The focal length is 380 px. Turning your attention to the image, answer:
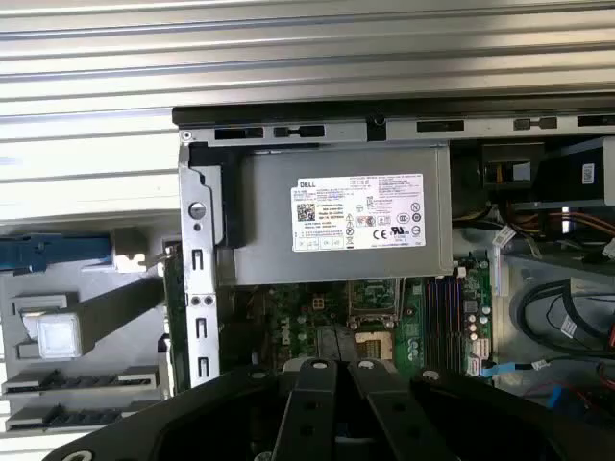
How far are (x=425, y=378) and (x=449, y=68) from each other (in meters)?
0.347

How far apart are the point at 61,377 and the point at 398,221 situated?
14.50 inches

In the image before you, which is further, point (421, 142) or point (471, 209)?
point (471, 209)

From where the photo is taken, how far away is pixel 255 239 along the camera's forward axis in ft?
0.730

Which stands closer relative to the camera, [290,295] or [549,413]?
[549,413]

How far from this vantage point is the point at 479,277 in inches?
14.57

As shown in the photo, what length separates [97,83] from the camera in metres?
0.371

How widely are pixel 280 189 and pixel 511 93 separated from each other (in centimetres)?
28.5

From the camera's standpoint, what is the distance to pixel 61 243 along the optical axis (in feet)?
0.898

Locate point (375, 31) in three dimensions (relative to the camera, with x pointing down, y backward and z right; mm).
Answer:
(-199, -368, 65)

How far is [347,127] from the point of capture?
21.1 cm

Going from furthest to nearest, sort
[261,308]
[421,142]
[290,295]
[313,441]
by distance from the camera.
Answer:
[290,295]
[261,308]
[421,142]
[313,441]

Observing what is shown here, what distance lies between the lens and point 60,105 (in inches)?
14.62

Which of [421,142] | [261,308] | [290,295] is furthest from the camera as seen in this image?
[290,295]

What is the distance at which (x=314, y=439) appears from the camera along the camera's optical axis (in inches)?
3.04

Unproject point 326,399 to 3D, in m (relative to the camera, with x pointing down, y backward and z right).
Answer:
(0.041, -0.095, 0.004)

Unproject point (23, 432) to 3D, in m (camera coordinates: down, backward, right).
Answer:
(0.188, -0.357, -0.270)

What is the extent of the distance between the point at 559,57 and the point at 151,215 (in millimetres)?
431

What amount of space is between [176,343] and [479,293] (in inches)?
11.13

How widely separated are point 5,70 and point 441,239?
1.430 feet

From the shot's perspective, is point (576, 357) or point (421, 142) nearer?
point (421, 142)

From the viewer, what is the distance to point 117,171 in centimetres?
37.5

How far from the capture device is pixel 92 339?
25.3 centimetres
